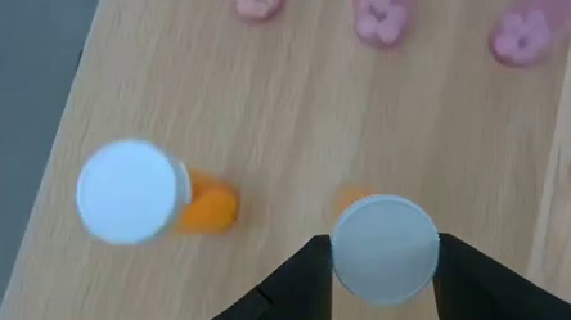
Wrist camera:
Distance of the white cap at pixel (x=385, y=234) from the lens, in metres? It's roughly 0.098 m from the lens.
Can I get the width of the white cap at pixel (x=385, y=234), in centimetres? Around 2.5 cm, I'd say.
